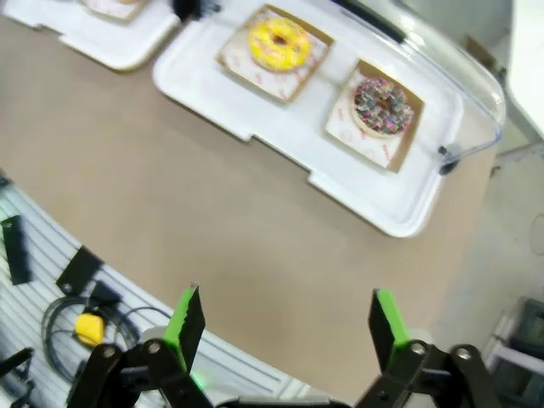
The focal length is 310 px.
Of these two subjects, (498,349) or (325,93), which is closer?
(325,93)

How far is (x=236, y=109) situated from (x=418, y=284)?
1.279 feet

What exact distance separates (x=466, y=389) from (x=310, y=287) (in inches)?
14.11

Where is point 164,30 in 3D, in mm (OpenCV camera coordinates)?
(-169, -282, 405)

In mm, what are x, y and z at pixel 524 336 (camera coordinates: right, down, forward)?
(1453, 722, 1239)

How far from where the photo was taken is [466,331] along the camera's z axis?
4.513ft

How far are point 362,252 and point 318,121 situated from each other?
20.4 cm

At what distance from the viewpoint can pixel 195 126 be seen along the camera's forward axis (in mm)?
426

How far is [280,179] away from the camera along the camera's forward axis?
1.429ft

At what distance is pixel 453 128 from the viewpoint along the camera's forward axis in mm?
455

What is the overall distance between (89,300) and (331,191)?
484 mm

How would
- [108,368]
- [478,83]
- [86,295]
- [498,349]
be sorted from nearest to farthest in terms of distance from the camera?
[108,368]
[478,83]
[86,295]
[498,349]

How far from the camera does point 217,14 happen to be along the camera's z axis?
1.359ft

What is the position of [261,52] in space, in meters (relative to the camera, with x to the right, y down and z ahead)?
(-0.017, -0.232, 0.412)

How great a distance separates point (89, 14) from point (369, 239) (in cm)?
62.1

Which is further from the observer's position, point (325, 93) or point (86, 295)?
point (86, 295)

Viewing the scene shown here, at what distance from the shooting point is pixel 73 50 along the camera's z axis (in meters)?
0.41

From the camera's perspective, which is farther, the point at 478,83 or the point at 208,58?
the point at 208,58

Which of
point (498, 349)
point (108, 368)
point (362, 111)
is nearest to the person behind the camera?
point (108, 368)

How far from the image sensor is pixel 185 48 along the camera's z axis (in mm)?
410

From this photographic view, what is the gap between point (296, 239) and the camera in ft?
1.42

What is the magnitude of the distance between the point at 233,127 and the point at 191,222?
141 millimetres

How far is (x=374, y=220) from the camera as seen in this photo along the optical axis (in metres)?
0.42
